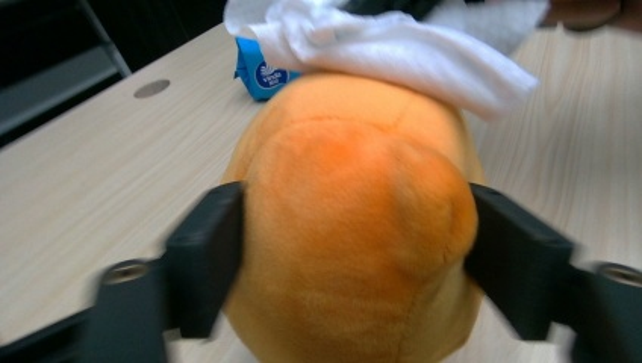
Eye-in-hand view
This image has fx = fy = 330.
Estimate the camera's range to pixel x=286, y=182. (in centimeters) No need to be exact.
approximately 8 cm
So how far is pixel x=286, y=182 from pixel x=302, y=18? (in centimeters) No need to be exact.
approximately 6 cm
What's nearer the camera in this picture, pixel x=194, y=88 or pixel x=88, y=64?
pixel x=194, y=88
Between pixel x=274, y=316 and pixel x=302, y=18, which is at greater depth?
pixel x=302, y=18
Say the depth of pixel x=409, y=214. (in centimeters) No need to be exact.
approximately 7 cm
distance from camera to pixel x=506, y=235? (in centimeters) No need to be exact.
approximately 7 cm
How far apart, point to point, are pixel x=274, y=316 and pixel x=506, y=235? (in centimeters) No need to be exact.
approximately 6 cm
